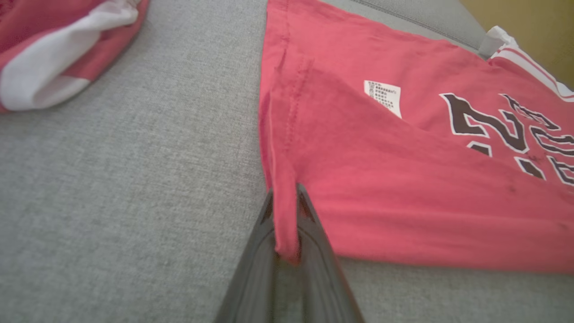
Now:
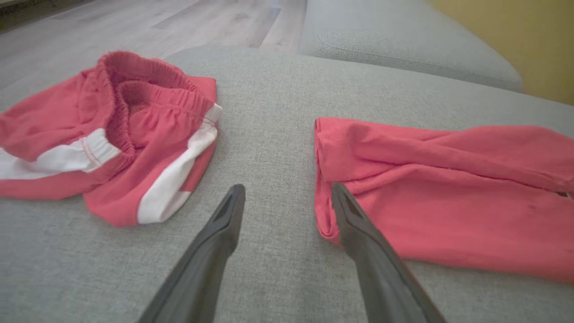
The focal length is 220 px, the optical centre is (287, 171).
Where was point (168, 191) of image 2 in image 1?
[46, 65]
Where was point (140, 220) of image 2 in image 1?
[4, 102]
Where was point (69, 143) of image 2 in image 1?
out of view
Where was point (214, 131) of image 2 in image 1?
[133, 11]
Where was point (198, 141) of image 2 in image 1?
[103, 13]
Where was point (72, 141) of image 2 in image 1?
out of view
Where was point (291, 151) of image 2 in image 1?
[237, 55]
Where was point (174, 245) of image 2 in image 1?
[54, 140]
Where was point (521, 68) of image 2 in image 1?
hidden
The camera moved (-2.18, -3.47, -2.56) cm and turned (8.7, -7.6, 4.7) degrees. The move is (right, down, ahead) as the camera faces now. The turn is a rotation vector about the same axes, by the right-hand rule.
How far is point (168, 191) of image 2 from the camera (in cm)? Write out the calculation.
Same point in image 1: (46, 65)
Lens distortion: too large to triangulate
Depth by eye ≈ 13.1 cm
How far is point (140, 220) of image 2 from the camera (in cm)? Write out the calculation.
Same point in image 1: (4, 102)
Lens distortion: too large to triangulate
Depth by eye ≈ 12.7 cm
